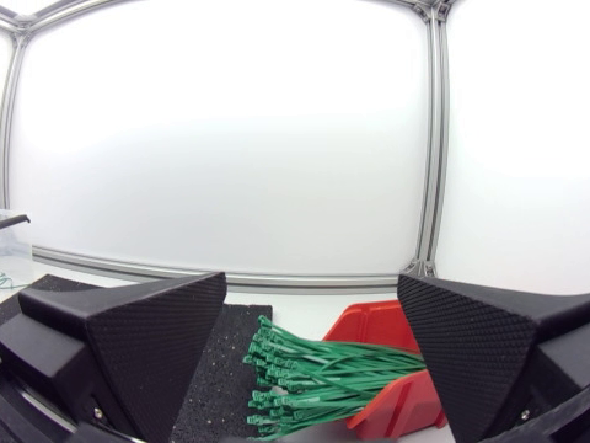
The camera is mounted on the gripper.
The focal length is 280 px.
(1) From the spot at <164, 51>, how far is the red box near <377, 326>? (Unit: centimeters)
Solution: I get 70.9 cm.
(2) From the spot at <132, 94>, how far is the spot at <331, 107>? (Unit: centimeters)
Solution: I get 48.3 cm.
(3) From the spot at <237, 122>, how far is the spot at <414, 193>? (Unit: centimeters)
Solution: I get 45.1 cm.
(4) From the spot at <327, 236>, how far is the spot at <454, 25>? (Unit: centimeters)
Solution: I get 61.4 cm.
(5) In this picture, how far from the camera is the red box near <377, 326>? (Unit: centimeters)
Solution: The camera is 33.5 cm from the red box near <377, 326>.
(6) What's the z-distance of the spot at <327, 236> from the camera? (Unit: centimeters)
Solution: Roughly 65.0 cm from the viewpoint.
